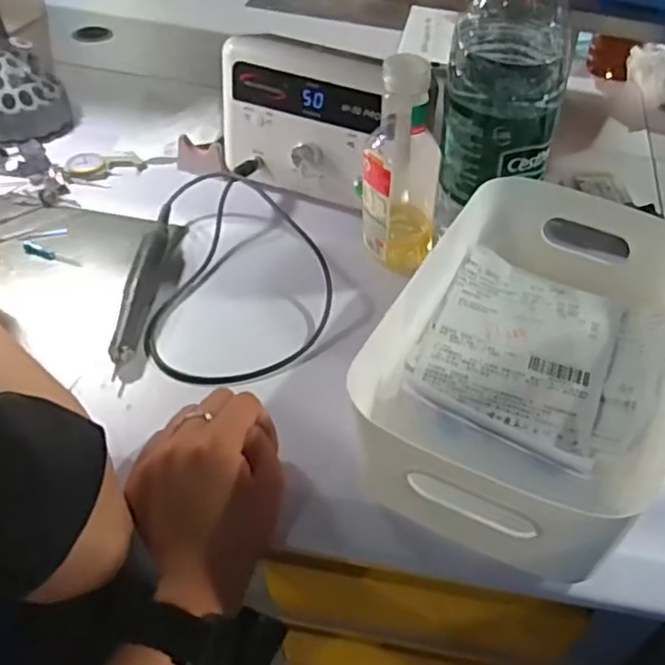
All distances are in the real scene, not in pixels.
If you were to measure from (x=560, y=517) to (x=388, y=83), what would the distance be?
1.202 ft

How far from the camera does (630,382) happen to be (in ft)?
1.562

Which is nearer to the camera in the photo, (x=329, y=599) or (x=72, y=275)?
(x=329, y=599)

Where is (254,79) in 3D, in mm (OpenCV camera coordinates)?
(-75, -257, 651)

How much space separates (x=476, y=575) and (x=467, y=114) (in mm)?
362

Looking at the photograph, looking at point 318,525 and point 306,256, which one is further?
point 306,256

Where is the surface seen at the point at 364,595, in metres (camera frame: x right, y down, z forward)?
(0.030, 0.213, 0.532)

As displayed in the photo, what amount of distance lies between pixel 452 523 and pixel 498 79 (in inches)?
13.63

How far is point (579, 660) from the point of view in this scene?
0.561 metres

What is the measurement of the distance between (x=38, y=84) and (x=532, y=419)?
65.8 cm

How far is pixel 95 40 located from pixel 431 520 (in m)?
0.912

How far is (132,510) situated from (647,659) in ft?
1.496

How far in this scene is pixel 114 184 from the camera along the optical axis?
736mm

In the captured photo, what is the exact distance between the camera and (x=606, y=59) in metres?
0.913

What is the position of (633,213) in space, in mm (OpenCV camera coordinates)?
(260, -102, 507)

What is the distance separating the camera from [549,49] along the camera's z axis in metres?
0.480

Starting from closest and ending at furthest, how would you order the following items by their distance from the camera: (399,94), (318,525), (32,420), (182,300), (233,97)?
(32,420)
(318,525)
(399,94)
(182,300)
(233,97)

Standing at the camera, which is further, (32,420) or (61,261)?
(61,261)

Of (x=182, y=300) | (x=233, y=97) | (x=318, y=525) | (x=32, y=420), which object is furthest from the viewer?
(x=233, y=97)

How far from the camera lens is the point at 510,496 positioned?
0.353 meters

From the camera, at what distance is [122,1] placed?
1.030 meters

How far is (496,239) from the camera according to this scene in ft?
1.876

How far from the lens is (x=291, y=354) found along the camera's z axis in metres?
0.567
